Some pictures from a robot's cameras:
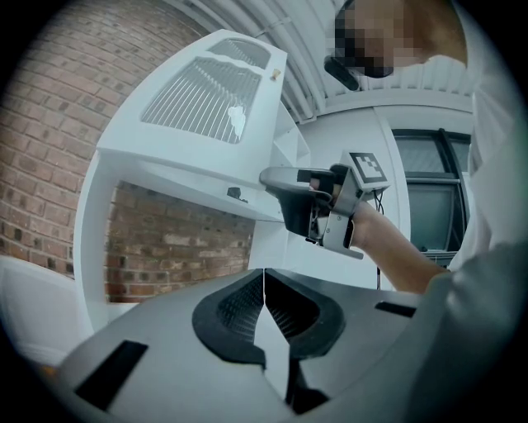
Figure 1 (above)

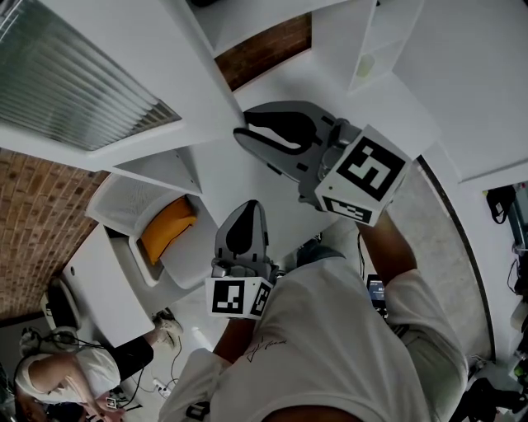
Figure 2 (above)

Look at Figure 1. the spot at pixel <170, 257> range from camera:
45.3 centimeters.
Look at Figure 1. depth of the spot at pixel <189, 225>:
52.5 centimeters.
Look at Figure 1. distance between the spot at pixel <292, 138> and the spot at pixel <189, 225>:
78.7 centimeters.
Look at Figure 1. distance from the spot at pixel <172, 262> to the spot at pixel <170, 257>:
2.4 centimeters.
